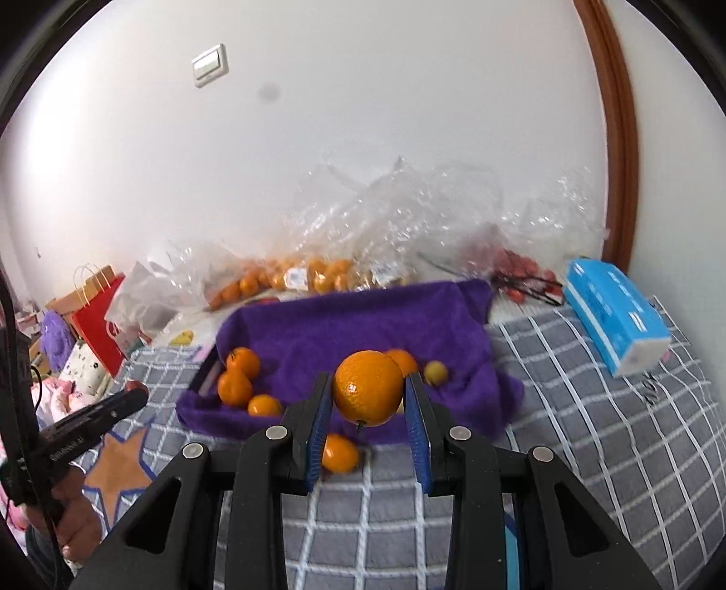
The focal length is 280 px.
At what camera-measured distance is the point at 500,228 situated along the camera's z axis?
0.420m

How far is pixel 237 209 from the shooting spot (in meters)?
0.526

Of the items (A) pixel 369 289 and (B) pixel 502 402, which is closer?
(B) pixel 502 402

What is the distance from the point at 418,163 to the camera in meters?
0.440

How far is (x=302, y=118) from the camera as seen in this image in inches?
16.30

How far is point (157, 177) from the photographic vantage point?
1.609ft

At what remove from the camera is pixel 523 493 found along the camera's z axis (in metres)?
0.056

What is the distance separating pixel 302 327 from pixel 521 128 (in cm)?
50.9

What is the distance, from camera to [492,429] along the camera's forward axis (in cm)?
20.1

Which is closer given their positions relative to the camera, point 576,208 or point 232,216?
point 576,208

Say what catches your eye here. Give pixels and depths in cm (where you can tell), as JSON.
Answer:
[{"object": "grey checked blanket", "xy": [590, 408], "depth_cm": 18.7}, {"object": "blue tissue pack", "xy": [617, 312]}]

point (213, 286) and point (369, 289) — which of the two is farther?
point (213, 286)

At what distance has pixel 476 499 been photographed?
0.050 meters

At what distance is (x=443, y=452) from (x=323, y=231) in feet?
1.450

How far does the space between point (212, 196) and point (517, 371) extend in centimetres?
64.4

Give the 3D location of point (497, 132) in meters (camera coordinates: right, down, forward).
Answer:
(0.228, -0.313, 0.382)

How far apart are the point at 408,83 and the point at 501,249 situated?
32.7 cm

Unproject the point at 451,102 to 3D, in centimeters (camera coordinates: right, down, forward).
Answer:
(14.2, -35.5, 36.8)
